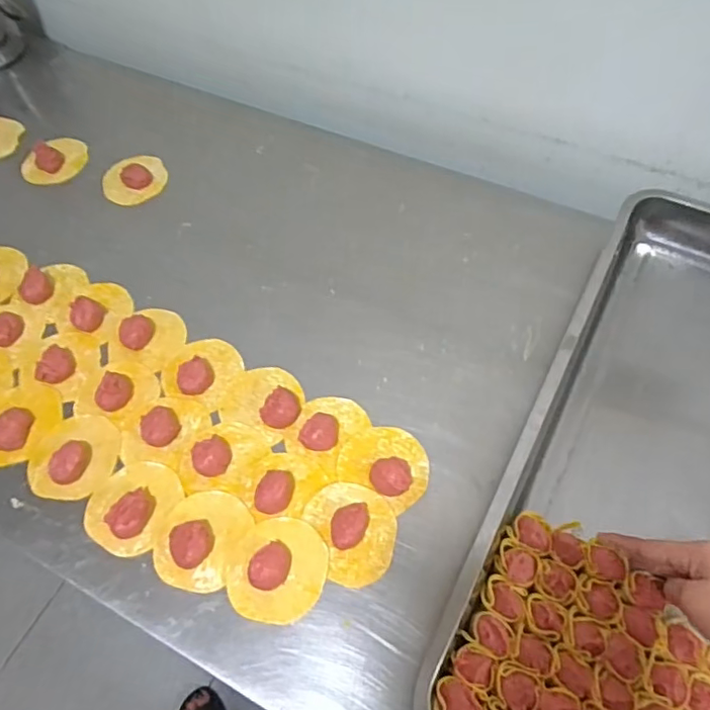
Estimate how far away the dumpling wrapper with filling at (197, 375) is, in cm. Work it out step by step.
Edges: (223, 340), (181, 399)
Actual size ≈ 7.3 cm
Size in pixels = √((223 - 181)² + (399 - 340)²) = 72 px
Focal length ≈ 580 px
Distance = focal length · actual size / size in pixels = 580 · 7.3 / 72 = 58.8 cm
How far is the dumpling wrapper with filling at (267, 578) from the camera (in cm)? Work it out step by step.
Edges: (276, 518), (276, 625)
Actual size ≈ 9.0 cm
Size in pixels = 625 - 518 = 107 px
Distance = focal length · actual size / size in pixels = 580 · 9.0 / 107 = 48.8 cm
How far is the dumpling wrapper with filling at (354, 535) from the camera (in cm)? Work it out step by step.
Edges: (348, 482), (348, 588)
Actual size ≈ 9.1 cm
Size in pixels = 588 - 482 = 106 px
Distance = focal length · actual size / size in pixels = 580 · 9.1 / 106 = 49.8 cm
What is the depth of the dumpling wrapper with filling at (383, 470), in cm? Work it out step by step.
Edges: (345, 443), (425, 490)
Actual size ≈ 8.6 cm
Size in pixels = √((425 - 345)² + (490 - 443)²) = 93 px
Distance = focal length · actual size / size in pixels = 580 · 8.6 / 93 = 53.6 cm
